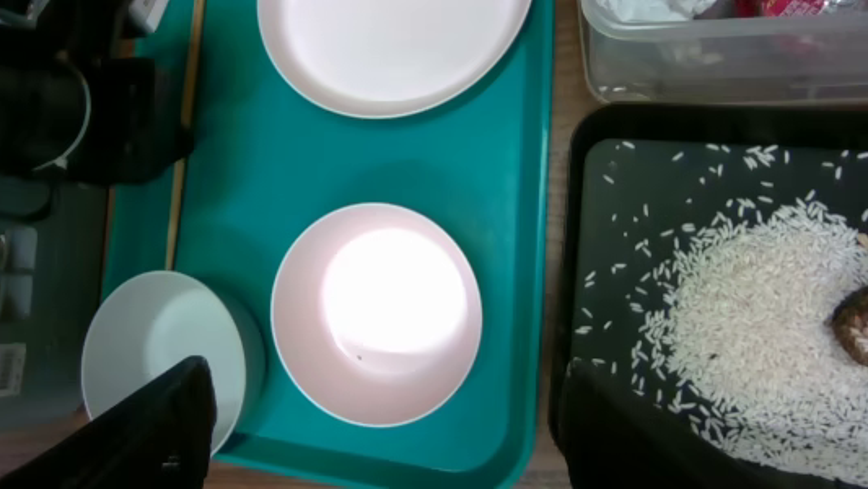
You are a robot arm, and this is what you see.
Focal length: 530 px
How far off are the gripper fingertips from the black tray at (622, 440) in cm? 4.0 centimeters
